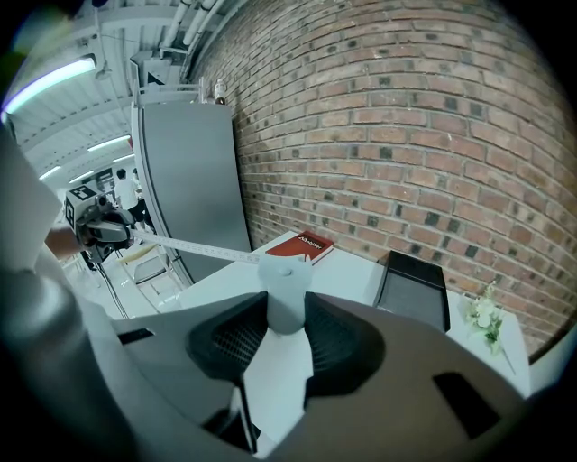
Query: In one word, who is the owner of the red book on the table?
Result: Unknown
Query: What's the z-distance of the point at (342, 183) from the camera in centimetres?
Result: 48.2
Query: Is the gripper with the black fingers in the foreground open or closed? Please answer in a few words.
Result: Closed around a white object.
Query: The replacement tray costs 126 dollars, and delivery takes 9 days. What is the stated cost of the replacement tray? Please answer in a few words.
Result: 126 dollars.
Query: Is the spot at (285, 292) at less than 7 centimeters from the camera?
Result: No.
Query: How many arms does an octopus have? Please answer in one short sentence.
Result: An octopus has eight arms.
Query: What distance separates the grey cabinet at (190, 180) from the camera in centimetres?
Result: 61.7
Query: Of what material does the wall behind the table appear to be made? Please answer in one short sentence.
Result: The wall appears to be made of brick.
